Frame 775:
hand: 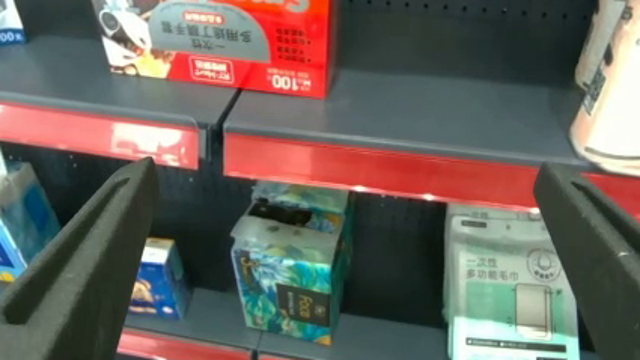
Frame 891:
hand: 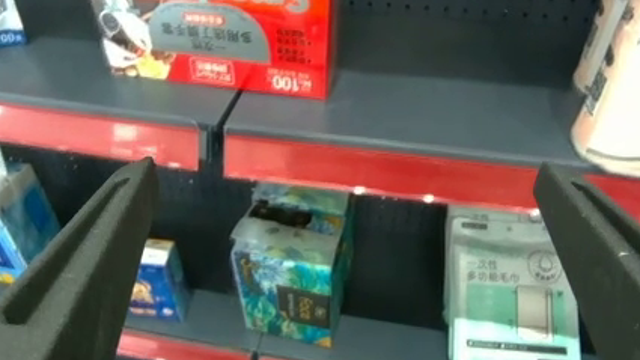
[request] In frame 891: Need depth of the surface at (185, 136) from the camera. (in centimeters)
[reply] Measured from the camera, the surface at (185, 136) is 45.3 centimeters away.
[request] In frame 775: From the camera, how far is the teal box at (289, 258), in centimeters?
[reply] The camera sees the teal box at (289, 258) at a depth of 60.1 centimeters.
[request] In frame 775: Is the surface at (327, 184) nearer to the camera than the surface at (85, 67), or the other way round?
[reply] Comparing the surface at (85, 67) and the surface at (327, 184), the smaller distance from the camera belongs to the surface at (327, 184).
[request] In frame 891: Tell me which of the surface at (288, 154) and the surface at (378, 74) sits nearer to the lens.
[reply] When the surface at (288, 154) and the surface at (378, 74) are compared by distance to the camera, the closer is the surface at (288, 154).
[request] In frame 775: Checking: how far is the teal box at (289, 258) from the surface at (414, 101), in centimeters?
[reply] distance from the teal box at (289, 258) to the surface at (414, 101) is roughly 24.1 centimeters
